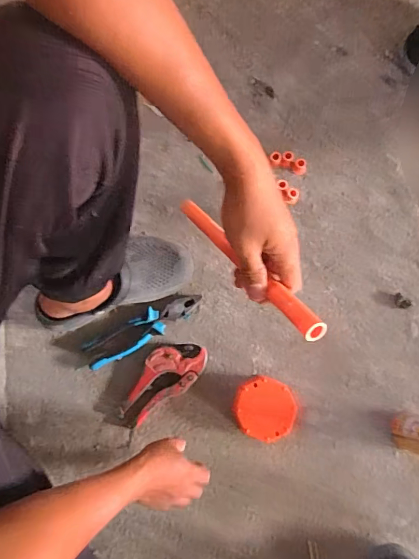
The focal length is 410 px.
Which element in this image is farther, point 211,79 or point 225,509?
point 225,509

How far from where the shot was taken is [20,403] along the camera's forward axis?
72.7 centimetres

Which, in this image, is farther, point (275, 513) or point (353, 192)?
point (353, 192)

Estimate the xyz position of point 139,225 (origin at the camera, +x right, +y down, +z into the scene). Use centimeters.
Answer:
(-13.8, -10.7, 80.8)

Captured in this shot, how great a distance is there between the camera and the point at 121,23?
277mm

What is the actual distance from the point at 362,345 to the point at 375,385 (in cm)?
7.2

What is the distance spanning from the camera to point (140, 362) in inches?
29.15

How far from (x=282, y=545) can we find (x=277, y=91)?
88.4 cm

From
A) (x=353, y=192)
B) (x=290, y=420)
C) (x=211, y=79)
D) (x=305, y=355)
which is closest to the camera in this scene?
(x=211, y=79)

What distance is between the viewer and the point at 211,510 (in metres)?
0.695

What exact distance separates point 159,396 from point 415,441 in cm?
42.1

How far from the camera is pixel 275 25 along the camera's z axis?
0.929 m

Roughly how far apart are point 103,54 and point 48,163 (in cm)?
9.4

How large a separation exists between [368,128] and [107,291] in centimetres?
63.6

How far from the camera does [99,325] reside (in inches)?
29.75

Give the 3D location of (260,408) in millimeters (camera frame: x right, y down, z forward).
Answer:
(86, 217, 686)

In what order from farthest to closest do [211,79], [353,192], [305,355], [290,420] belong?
[353,192] > [305,355] > [290,420] > [211,79]

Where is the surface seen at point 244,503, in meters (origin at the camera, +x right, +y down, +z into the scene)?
(0.060, 0.384, 0.699)

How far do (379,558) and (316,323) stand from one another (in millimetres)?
523

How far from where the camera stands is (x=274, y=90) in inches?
34.96

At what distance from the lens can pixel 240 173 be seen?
1.150ft

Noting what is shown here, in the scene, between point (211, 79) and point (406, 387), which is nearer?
point (211, 79)

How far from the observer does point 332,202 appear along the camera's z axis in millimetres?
821
